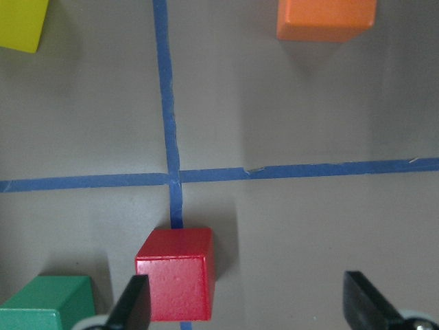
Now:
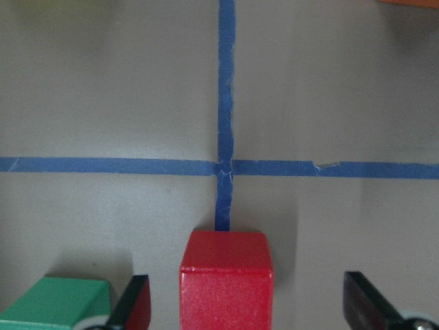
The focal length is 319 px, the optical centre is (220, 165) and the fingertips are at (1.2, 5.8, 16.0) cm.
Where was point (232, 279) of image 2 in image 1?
[176, 263]
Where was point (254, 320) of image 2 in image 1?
[195, 295]
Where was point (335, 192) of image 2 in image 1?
[263, 191]
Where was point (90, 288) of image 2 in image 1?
[75, 282]
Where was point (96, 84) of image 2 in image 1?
[67, 119]
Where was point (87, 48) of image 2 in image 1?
[57, 91]
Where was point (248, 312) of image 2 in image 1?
[190, 289]
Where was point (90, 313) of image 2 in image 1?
[75, 302]
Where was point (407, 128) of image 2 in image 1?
[315, 136]
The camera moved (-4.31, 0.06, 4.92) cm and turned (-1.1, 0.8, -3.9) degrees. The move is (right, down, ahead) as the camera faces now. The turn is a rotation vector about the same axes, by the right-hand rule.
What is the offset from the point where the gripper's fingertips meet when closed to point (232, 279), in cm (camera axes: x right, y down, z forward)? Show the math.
Same point in image 1: (176, 263)
Lens distortion: small
Without the rotation = (176, 263) rotated by (1.1, -0.8, 3.9) degrees = (165, 253)
Parallax in x = 165 - 232 = -67 px
Pixels from centre = 165 - 220 = -55 px
Depth = (focal length * move right - pixels from centre * move ahead) / parallax = (319 * (-4.31) - (-55) * 4.92) / (-67) = (-1374.89 - (-270.6)) / (-67) = -1104.29 / (-67) = 16.5 cm
Right of the camera = (x - centre x) * depth / focal length = (232 - 220) * 16.5 / 319 = 0.6 cm
Down from the camera = (y - centre y) * depth / focal length = (279 - 165) * 16.5 / 319 = 5.9 cm
Offset = (right, down, depth) - fingertips = (0.6, 5.9, 16.5) - (1.2, 5.8, 16.0) = (-0.6, 0.1, 0.5) cm
Would the fingertips close on that exact spot? yes
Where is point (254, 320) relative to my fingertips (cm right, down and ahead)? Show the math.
Same point in image 1: (195, 295)
Lens distortion: small
Without the rotation = (195, 295) rotated by (1.1, -0.8, 3.9) degrees = (182, 286)
Parallax in x = 182 - 254 = -72 px
Pixels from centre = 182 - 220 = -38 px
Depth = (focal length * move right - pixels from centre * move ahead) / parallax = (319 * (-4.31) - (-38) * 4.92) / (-72) = (-1374.89 - (-186.96)) / (-72) = -1187.93 / (-72) = 16.5 cm
Right of the camera = (x - centre x) * depth / focal length = (254 - 220) * 16.5 / 319 = 1.8 cm
Down from the camera = (y - centre y) * depth / focal length = (320 - 165) * 16.5 / 319 = 8.0 cm
Offset = (right, down, depth) - fingertips = (1.8, 8.0, 16.5) - (1.2, 5.8, 16.0) = (0.6, 2.2, 0.5) cm
Would the fingertips close on that exact spot? no
